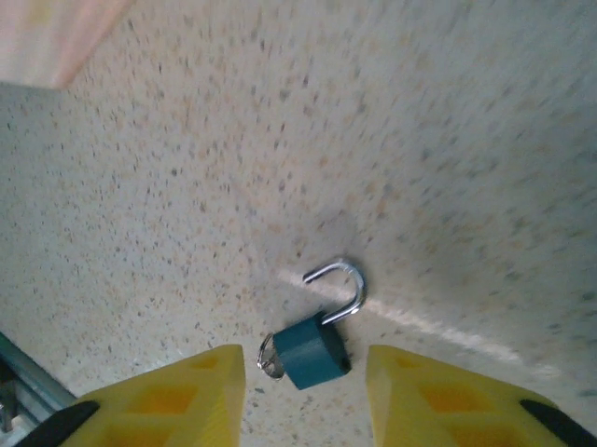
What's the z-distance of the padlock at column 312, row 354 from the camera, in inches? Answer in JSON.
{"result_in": 5.3}

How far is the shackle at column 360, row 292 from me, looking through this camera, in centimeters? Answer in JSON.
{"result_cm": 13.2}

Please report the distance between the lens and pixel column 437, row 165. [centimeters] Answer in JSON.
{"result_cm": 11.2}

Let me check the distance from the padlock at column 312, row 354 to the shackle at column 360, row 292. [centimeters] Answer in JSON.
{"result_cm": 2.9}

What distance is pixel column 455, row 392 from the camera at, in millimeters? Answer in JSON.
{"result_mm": 72}

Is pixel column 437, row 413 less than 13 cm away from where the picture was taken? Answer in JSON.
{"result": true}

